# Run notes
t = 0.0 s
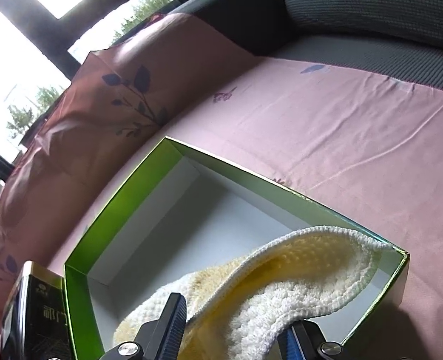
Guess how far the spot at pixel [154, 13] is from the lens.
approx. 116.1 cm
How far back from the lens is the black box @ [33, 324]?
approx. 15.3 cm
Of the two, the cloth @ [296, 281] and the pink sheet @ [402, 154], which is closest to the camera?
the cloth
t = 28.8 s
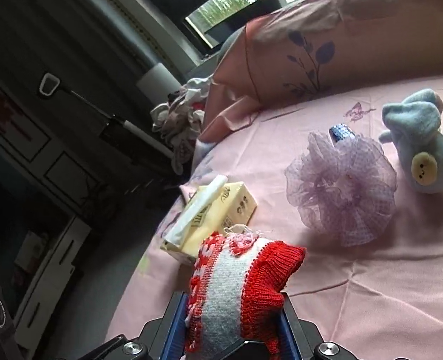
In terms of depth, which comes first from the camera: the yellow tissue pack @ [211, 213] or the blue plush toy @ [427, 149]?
the blue plush toy
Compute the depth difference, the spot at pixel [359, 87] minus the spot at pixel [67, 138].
approx. -159.0 cm
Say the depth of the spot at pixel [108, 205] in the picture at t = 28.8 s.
approx. 222.3 cm
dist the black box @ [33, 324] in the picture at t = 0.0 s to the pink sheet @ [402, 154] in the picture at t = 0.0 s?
approx. 36.7 cm
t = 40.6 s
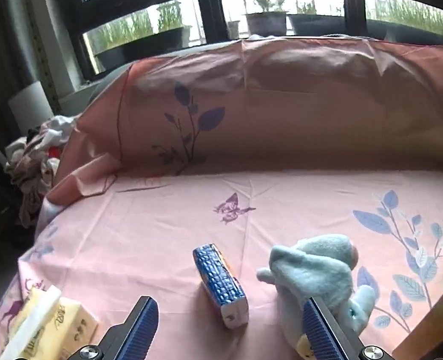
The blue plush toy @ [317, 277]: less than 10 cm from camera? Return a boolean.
false
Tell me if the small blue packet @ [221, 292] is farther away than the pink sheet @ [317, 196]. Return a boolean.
false
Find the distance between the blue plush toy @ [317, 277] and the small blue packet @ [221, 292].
approx. 8.5 cm
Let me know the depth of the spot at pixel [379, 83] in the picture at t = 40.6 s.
approx. 38.5 cm
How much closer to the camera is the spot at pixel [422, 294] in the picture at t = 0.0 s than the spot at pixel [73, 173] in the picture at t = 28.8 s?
204.0 cm
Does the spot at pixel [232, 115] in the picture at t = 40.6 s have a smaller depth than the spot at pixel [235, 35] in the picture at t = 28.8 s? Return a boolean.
true
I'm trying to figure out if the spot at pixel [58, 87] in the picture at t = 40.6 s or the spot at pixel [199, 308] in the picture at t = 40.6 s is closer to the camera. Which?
the spot at pixel [199, 308] in the picture at t = 40.6 s
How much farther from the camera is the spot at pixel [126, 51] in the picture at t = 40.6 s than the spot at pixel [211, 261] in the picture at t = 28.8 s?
100.0 cm
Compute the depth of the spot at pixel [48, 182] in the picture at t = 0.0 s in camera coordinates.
approx. 52.6 cm
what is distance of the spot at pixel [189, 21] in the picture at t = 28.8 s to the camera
approx. 126.2 cm
